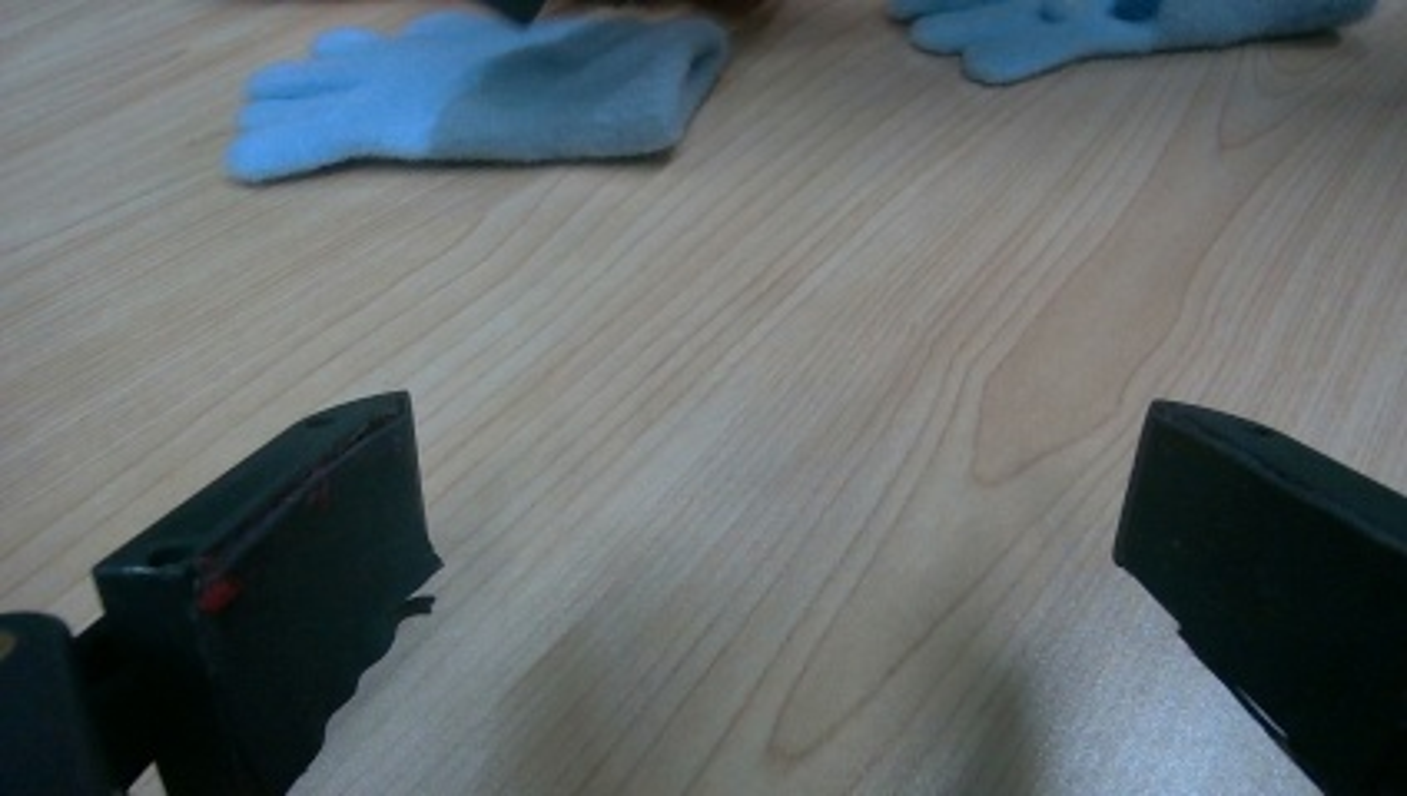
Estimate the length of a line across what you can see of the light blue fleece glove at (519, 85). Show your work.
True size: about 13.5 cm
Edge pixels: (246, 104), (716, 73)
Apparent size = sqrt((716 - 246)^2 + (104 - 73)^2) = 471 px
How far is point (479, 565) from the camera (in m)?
0.12
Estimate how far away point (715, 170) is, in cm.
18.7
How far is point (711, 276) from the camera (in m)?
0.16
